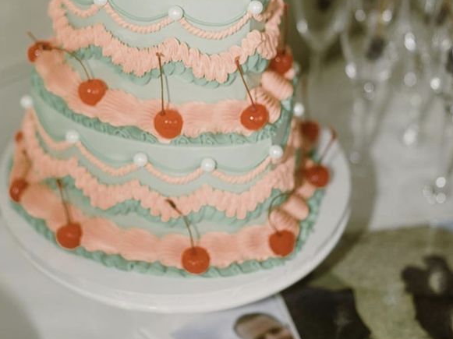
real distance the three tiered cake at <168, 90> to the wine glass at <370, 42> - 31.7 cm
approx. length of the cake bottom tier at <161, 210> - 23.4 cm
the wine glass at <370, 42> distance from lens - 115.6 cm
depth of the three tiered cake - 90.4 cm
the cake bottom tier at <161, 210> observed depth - 94.0 cm
